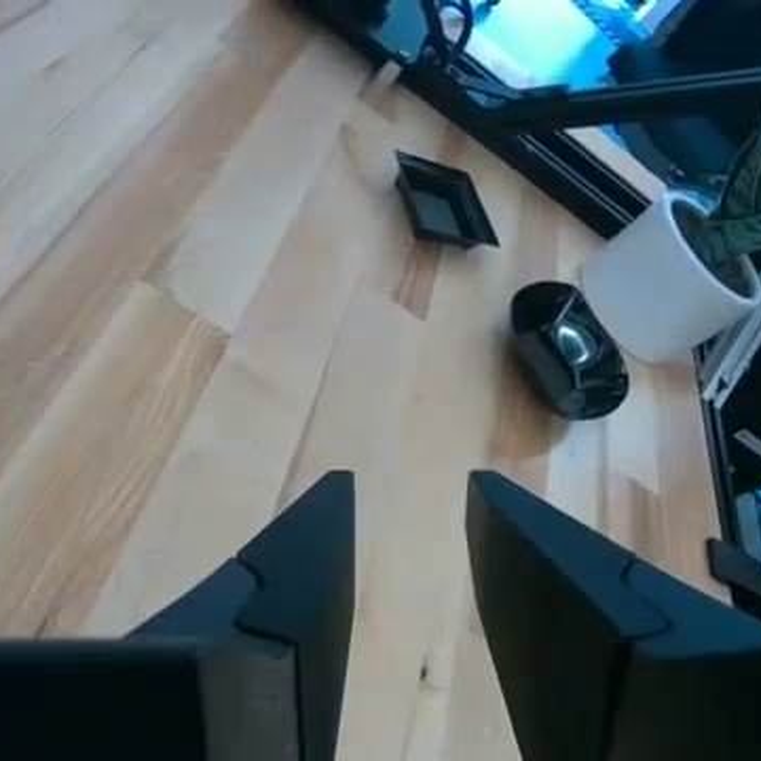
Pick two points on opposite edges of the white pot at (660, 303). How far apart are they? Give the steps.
Real span ≈ 9.1 cm
Opposite edges: (624, 230), (711, 337)
Span in pixels = √((711 − 624)² + (337 − 230)²) = 138 px
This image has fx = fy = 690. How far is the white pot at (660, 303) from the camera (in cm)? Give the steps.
Depth = focal length × real span / span in pixels = 690 × 9.1 / 138 = 45.5 cm
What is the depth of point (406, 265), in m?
0.384
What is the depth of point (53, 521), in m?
0.214
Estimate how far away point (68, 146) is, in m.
0.295
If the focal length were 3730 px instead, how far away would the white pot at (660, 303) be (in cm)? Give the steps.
Depth = focal length × real span / span in pixels = 3730 × 9.1 / 138 = 246.0 cm
